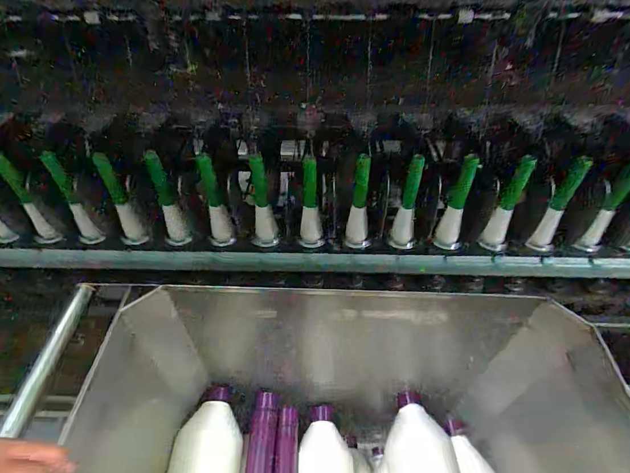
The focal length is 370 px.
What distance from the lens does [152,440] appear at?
1.917 feet

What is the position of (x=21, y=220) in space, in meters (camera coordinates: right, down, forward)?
(-0.453, -0.025, 0.573)

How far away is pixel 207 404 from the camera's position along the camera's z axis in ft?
2.094

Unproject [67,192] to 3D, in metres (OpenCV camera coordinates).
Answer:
(-0.368, -0.066, 0.553)

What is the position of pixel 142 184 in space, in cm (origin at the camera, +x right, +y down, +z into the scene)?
(-25.4, -7.6, 54.6)

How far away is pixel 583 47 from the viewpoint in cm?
42.6

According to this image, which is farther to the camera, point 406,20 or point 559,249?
point 559,249

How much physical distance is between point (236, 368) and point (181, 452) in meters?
0.150

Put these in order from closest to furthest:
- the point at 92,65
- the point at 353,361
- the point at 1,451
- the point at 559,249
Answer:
the point at 1,451 → the point at 92,65 → the point at 559,249 → the point at 353,361

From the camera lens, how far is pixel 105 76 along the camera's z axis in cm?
47.6

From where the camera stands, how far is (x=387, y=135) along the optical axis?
52.5 cm

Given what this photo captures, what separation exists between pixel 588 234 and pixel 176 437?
2.287 ft

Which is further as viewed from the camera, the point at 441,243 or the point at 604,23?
the point at 441,243

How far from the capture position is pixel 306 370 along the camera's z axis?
0.640m

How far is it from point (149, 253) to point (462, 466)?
0.651 metres

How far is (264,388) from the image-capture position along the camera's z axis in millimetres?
659

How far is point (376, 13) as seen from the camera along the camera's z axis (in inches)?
16.36

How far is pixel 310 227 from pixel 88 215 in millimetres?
339

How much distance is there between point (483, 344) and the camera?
1.766ft

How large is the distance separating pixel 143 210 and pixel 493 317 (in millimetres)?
515

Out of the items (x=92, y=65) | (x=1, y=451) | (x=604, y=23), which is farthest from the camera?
(x=92, y=65)

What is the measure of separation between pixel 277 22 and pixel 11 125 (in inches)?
15.68

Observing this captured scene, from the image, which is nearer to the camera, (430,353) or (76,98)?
(76,98)
